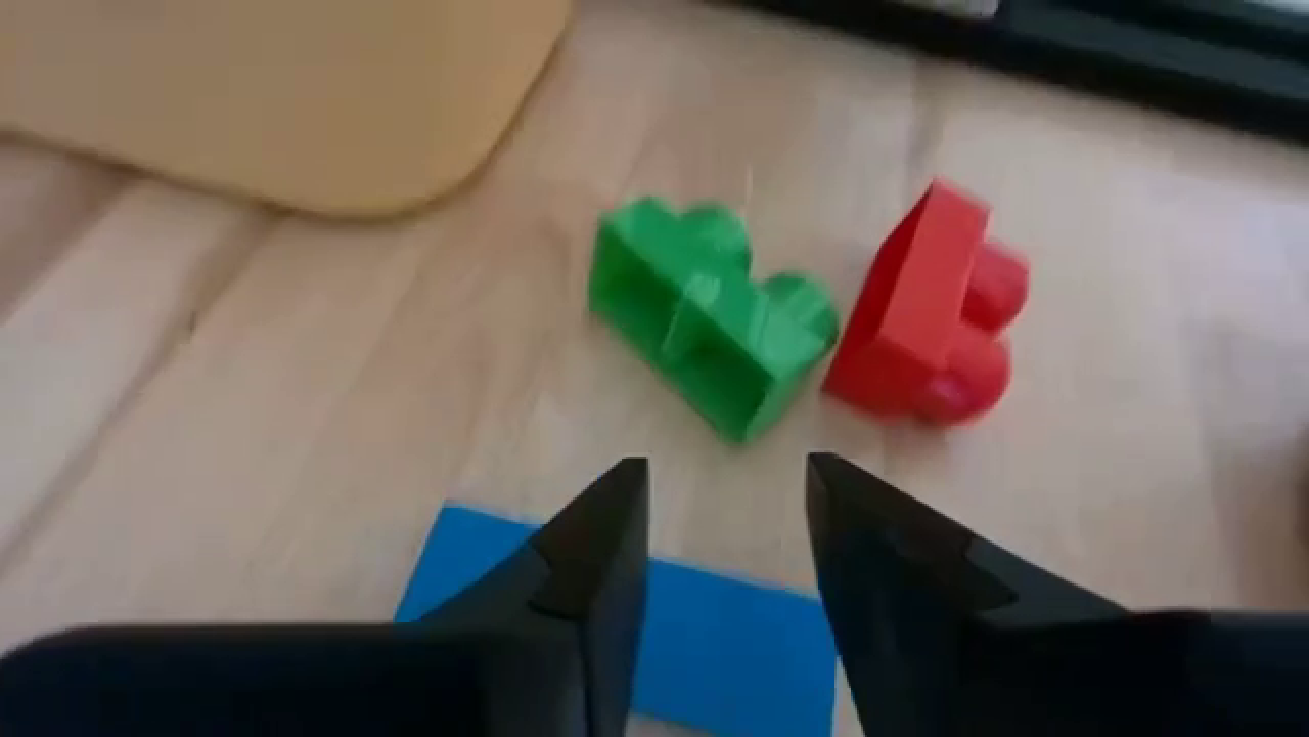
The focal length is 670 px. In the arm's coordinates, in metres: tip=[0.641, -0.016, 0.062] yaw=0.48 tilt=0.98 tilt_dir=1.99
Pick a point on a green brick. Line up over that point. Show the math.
Green brick: pixel (708, 308)
Where the gripper would land: (690, 567)
Gap right in the image ≈ 0.003 m
Gap up in the image ≈ 0.055 m
Image right, in the arm's axes = (cos(yaw), sin(yaw)) = (cos(0.48), sin(0.48)) = (0.887, 0.462)
Image up, in the arm's axes = (-sin(yaw), cos(yaw)) = (-0.462, 0.887)
Move = gap right * image right + gap up * image up = 0.003 * (0.887, 0.462) + 0.055 * (-0.462, 0.887) = (-0.023, 0.050) m
New position = tip + move = (0.641, -0.016) + (-0.023, 0.050) = (0.618, 0.034) m
Length of the move = sqrt((-0.023)^2 + 0.050^2) = 0.055 m
Lined up already (within 0.02 m)? 0.055 >= 0.02, so no
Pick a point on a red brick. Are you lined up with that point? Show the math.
Red brick: pixel (931, 308)
Where the gripper would land: (690, 567)
Gap right in the image ≈ 0.059 m
Gap up in the image ≈ 0.061 m
Image right, in the arm's axes = (cos(yaw), sin(yaw)) = (cos(0.48), sin(0.48)) = (0.887, 0.462)
Image up, in the arm's axes = (-sin(yaw), cos(yaw)) = (-0.462, 0.887)
Move = gap right * image right + gap up * image up = 0.059 * (0.887, 0.462) + 0.061 * (-0.462, 0.887) = (0.024, 0.081) m
New position = tip + move = (0.641, -0.016) + (0.024, 0.081) = (0.665, 0.065) m
Length of the move = sqrt(0.024^2 + 0.081^2) = 0.084 m
Lined up (within 0.02 m)? 0.084 >= 0.02, so no
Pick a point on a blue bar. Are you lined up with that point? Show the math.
Blue bar: pixel (694, 625)
Where the gripper would land: (690, 567)
Gap right in the image ≈ 0.001 m
Gap up in the image ≈ -0.012 m
Image right, in the arm's axes = (cos(yaw), sin(yaw)) = (cos(0.48), sin(0.48)) = (0.887, 0.462)
Image up, in the arm's axes = (-sin(yaw), cos(yaw)) = (-0.462, 0.887)
Move = gap right * image right + gap up * image up = 0.001 * (0.887, 0.462) + (-0.012) * (-0.462, 0.887) = (0.006, -0.010) m
New position = tip + move = (0.641, -0.016) + (0.006, -0.010) = (0.647, -0.026) m
Length of the move = sqrt(0.006^2 + (-0.010)^2) = 0.012 m
Lined up (within 0.02 m)? 0.012 < 0.02, so yes
